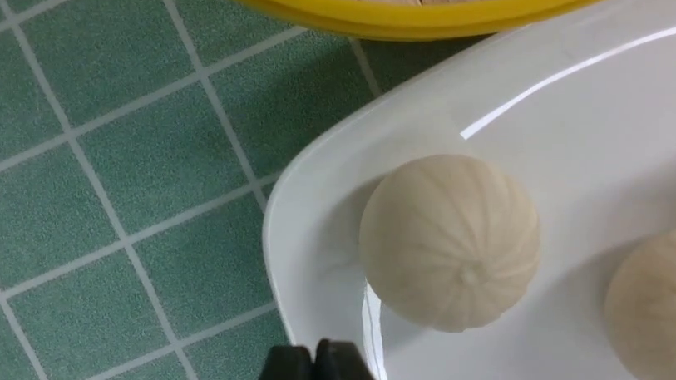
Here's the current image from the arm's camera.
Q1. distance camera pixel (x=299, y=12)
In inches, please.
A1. 6.7 inches or so.

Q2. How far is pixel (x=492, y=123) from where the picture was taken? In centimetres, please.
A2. It's roughly 23.1 centimetres from the lens.

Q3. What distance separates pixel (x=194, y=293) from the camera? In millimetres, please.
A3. Roughly 251 millimetres from the viewpoint.

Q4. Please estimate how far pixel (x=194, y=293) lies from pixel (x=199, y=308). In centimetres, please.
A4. I'd say 0.5 centimetres.

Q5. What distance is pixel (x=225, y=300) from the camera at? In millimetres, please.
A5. Depth: 251 millimetres.

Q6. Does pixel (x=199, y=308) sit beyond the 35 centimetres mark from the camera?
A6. Nope.

